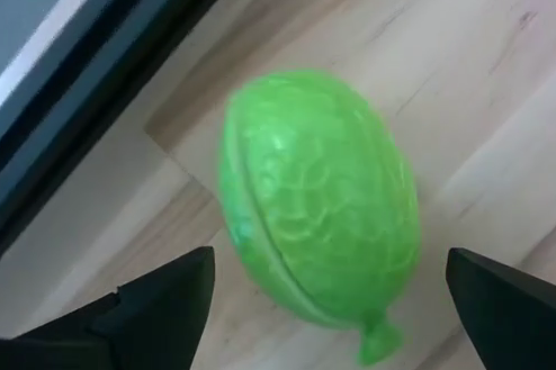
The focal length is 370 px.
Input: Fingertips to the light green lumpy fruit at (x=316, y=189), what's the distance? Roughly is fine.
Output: 3 cm.
